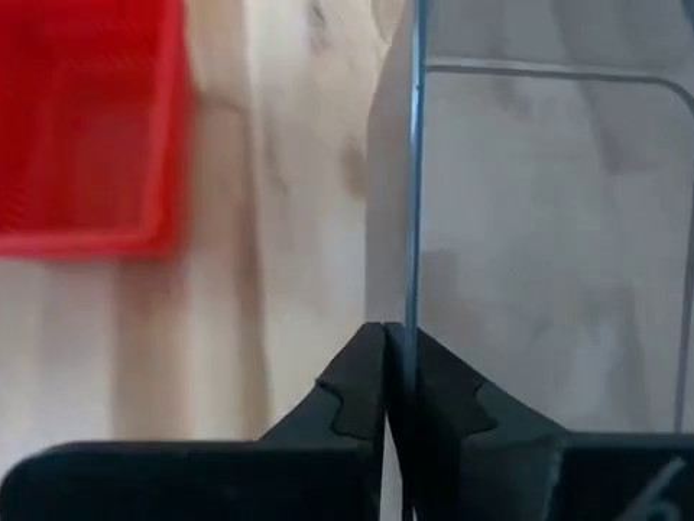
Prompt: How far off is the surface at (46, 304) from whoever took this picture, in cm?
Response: About 26.9 cm

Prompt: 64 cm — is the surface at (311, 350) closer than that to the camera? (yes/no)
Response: Yes

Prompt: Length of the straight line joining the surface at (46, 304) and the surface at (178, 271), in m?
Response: About 0.077 m

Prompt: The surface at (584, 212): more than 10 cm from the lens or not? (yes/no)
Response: Yes

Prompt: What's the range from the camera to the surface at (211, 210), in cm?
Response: About 28.6 cm

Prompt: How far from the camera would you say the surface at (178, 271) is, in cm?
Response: About 27.5 cm

